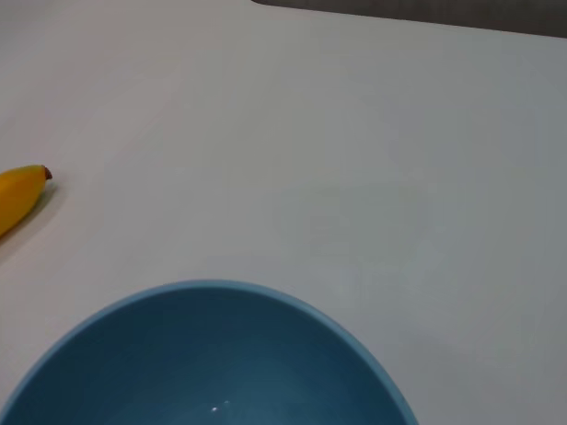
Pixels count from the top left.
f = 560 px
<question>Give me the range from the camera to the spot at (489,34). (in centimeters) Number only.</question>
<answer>47.0</answer>
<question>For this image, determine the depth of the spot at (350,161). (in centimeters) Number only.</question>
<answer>40.4</answer>
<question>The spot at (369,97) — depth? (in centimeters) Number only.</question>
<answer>44.5</answer>
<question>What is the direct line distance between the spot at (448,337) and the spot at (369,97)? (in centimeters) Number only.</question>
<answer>21.4</answer>
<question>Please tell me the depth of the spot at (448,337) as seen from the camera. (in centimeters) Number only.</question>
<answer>30.4</answer>
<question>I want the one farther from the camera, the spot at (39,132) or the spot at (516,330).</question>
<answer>spot at (39,132)</answer>
